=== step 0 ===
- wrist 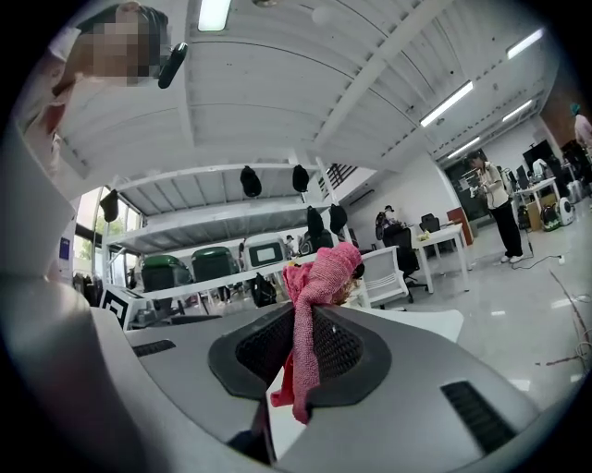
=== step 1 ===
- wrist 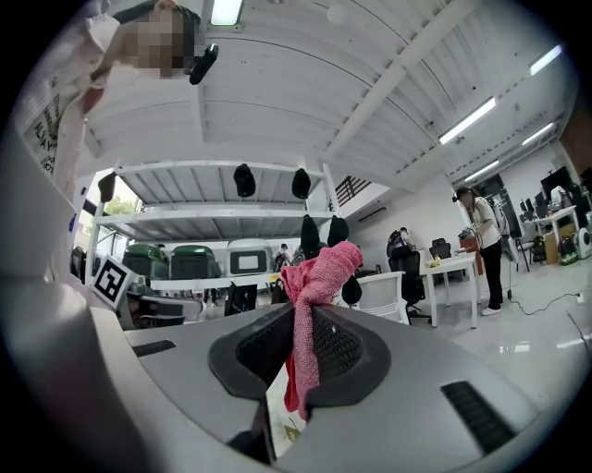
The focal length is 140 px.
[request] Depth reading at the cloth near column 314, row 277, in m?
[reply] 0.10 metres
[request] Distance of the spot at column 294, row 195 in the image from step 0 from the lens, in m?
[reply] 1.83 metres
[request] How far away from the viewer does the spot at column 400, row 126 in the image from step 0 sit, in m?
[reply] 2.04 metres
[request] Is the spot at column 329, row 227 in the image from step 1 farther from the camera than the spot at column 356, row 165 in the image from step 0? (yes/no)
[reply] no
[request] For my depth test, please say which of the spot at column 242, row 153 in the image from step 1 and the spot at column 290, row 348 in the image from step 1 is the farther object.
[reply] the spot at column 242, row 153 in the image from step 1
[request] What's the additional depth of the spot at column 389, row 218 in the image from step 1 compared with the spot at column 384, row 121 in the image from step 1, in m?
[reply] 2.61 metres
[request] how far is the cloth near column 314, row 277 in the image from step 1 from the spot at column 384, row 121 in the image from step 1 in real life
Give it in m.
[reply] 2.60 metres
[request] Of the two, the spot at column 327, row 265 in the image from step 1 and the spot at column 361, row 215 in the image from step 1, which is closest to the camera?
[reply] the spot at column 327, row 265 in the image from step 1
